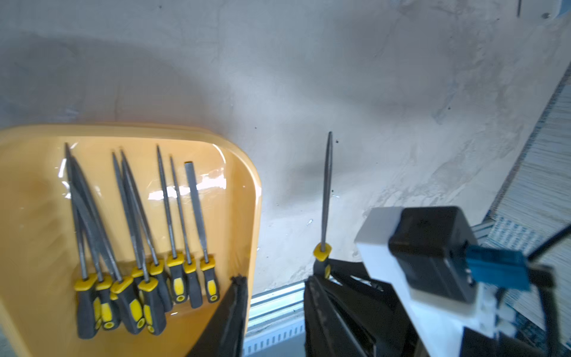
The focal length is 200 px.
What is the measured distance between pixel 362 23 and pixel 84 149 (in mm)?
275

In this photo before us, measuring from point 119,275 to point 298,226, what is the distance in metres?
0.203

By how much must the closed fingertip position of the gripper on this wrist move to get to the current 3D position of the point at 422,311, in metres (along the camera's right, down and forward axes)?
(0.072, 0.013, 0.004)

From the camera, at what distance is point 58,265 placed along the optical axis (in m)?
0.164

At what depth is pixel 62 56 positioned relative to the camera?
0.137 meters

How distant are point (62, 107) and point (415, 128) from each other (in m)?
0.385

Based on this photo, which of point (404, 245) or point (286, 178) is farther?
point (286, 178)

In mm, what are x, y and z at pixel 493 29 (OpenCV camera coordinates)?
(297, -186, 274)

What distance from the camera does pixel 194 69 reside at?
0.547 ft

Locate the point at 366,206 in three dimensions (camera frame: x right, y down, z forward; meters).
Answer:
(0.139, 0.048, 0.316)

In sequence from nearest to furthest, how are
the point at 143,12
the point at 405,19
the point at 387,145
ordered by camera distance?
the point at 143,12 < the point at 405,19 < the point at 387,145

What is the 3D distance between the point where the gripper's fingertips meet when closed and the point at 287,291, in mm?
262

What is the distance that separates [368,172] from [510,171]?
17.48 inches

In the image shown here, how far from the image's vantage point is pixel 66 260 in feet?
0.570

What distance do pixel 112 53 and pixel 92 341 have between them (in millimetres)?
254

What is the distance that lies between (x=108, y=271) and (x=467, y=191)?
0.612 metres

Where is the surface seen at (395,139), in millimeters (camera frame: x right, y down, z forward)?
(166, -46, 282)

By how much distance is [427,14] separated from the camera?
0.743 ft

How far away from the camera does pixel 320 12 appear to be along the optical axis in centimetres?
18.5

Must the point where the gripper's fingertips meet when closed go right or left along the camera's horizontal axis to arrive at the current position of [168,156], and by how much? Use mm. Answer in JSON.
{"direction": "left", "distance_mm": 101}

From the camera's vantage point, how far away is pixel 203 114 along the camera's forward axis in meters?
0.181

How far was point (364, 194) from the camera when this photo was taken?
0.302 m

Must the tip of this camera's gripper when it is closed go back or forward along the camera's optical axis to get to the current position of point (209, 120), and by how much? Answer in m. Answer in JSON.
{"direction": "forward", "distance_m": 0.090}

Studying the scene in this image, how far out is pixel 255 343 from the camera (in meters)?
0.339

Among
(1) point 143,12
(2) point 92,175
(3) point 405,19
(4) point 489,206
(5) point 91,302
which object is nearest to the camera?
(1) point 143,12

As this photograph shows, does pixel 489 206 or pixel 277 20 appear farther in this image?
pixel 489 206

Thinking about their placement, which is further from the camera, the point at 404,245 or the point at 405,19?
the point at 405,19
